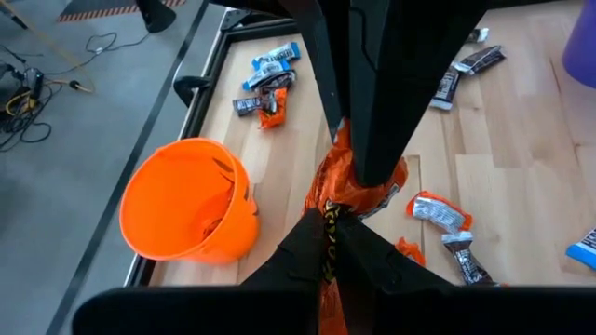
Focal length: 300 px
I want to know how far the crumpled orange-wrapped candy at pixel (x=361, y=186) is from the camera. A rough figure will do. 4 inches
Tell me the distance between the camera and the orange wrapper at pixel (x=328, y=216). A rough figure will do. 4 inches
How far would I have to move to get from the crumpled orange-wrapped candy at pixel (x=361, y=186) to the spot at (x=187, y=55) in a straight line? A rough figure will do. 91 inches
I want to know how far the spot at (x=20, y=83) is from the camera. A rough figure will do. 91 inches
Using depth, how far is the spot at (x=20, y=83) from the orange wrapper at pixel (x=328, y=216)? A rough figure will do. 126 inches
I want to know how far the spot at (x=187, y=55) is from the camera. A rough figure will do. 82 inches
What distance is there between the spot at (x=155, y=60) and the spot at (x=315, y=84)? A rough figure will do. 82 inches
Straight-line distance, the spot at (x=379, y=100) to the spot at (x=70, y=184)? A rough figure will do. 87 inches
